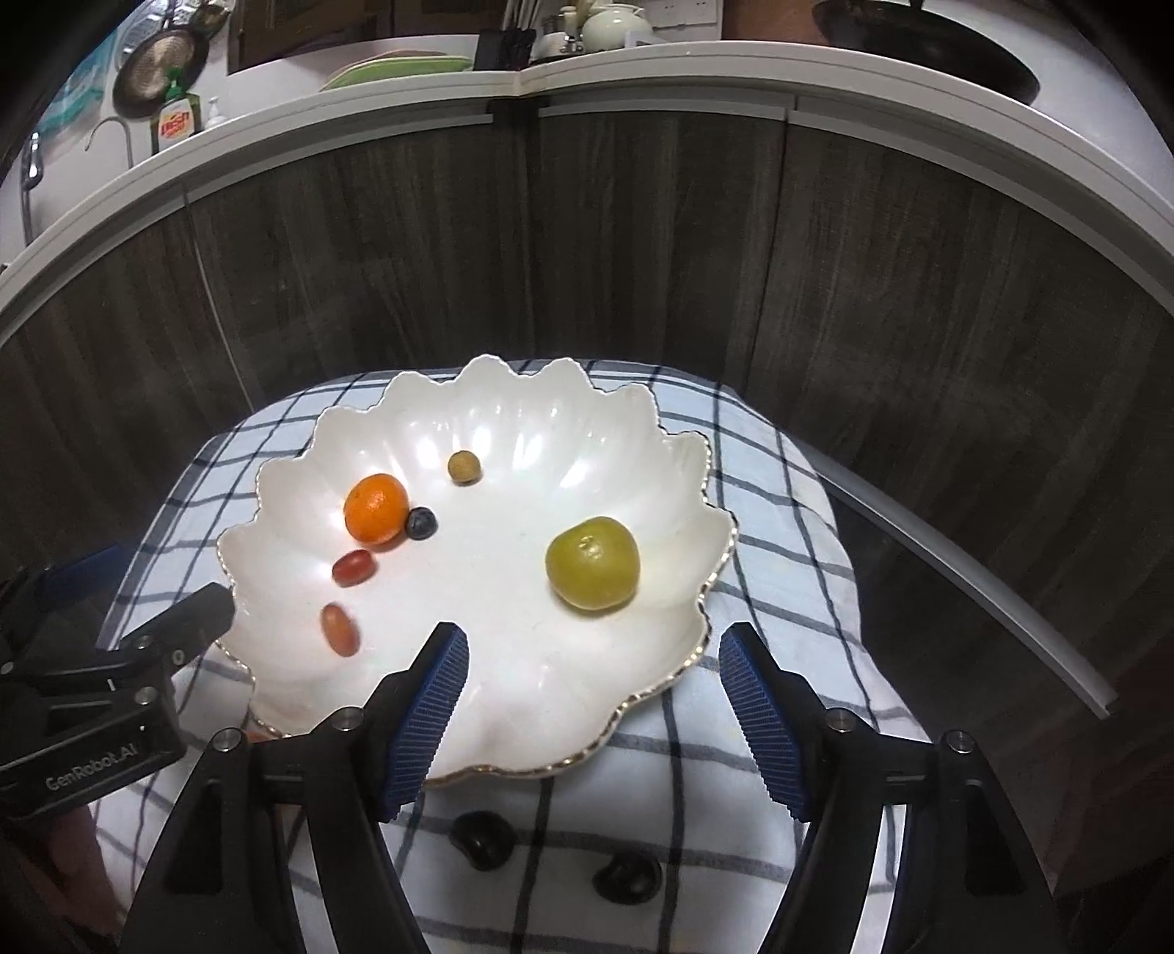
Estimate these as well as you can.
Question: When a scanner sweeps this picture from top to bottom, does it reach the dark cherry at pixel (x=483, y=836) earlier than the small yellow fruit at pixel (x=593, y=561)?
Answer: no

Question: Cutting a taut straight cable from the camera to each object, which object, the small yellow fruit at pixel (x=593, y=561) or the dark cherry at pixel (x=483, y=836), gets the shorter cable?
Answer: the dark cherry

